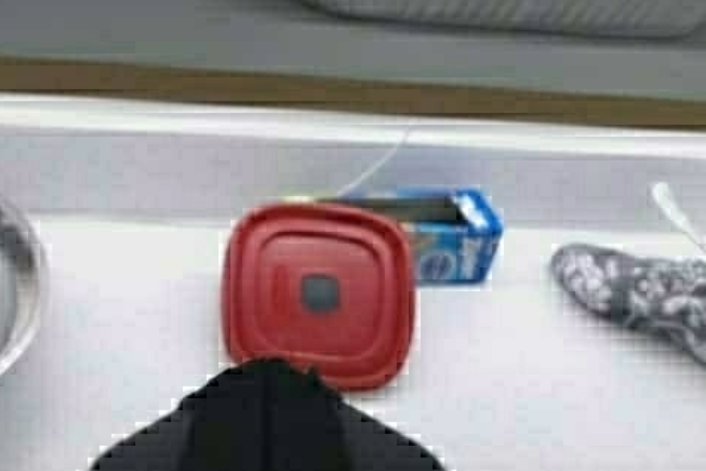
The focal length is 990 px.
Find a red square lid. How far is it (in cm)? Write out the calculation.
Position in the image: (318, 296)
Opposite edges: (224, 290), (414, 300)
Span in the image = √((414 − 224)² + (300 − 290)²) = 190 px
Physical span ≈ 13.5 cm
Depth = focal length × physical span / span in the image = 990 × 13.5 / 190 = 70.3 cm
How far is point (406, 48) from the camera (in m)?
0.410
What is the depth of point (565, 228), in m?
0.852
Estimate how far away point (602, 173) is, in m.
0.812
